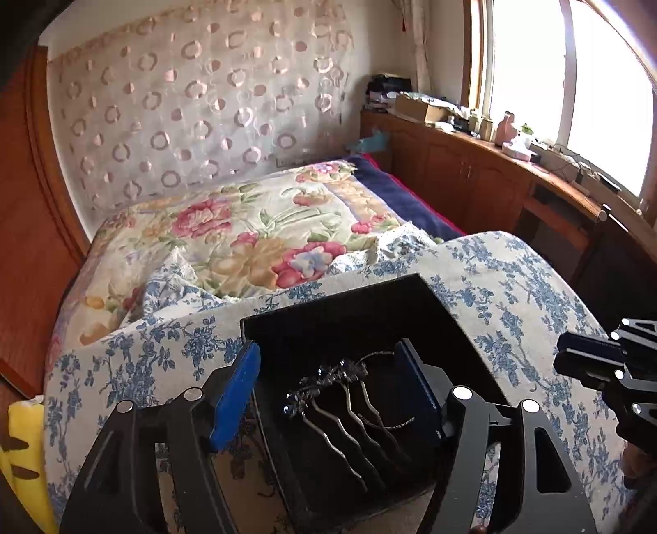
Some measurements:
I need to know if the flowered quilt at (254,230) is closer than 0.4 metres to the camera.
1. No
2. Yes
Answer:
1
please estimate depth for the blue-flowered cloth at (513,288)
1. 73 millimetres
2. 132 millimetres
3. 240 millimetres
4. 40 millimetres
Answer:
3
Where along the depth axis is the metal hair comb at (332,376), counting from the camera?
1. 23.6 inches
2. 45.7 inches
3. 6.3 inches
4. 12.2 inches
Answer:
3
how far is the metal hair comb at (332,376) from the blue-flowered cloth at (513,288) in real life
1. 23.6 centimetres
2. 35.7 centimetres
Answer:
1
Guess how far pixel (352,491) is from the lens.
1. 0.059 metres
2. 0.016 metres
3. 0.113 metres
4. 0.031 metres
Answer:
3
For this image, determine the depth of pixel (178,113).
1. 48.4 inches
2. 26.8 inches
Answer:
1
